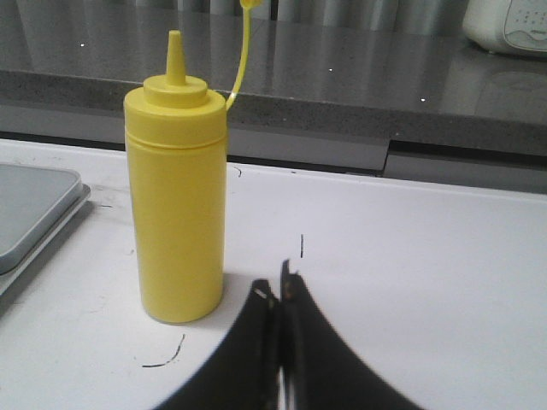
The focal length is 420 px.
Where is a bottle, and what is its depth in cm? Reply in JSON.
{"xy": [175, 117], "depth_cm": 23.3}
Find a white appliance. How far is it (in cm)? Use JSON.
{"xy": [504, 26], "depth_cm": 80.2}
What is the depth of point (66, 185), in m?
0.40
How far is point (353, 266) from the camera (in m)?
0.39
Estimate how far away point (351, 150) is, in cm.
53.5
